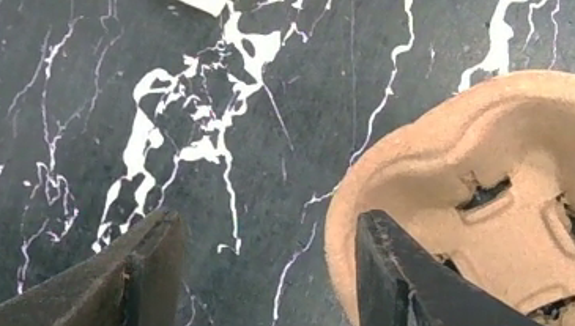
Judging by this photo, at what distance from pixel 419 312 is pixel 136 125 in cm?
24.6

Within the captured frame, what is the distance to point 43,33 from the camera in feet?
1.094

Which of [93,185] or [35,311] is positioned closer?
[35,311]

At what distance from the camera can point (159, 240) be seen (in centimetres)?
12.7

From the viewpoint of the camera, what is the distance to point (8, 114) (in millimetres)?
339

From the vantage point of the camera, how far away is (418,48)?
0.273 meters

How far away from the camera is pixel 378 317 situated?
0.104 meters

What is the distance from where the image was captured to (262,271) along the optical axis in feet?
0.961

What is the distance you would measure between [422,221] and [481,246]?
0.073 ft

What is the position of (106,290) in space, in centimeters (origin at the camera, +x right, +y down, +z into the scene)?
(-2.6, 1.8, 9.7)

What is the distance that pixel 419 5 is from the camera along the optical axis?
272 millimetres

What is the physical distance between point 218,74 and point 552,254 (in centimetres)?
15.6

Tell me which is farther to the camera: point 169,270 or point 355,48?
point 355,48

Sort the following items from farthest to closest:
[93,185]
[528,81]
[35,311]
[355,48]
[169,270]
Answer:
[93,185], [355,48], [528,81], [169,270], [35,311]

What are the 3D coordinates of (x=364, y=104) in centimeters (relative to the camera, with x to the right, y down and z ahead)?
(3.2, -2.4, 27.9)

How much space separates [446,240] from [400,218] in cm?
1.9

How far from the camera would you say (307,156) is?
287 millimetres

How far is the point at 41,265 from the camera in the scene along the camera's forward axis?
1.083 ft

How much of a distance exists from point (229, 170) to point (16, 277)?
12.4 cm

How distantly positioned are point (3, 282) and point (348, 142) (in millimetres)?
186

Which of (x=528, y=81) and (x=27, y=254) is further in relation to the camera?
(x=27, y=254)

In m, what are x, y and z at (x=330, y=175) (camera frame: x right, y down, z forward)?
(0.018, 0.005, 0.284)

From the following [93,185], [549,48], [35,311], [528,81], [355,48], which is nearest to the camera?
[35,311]
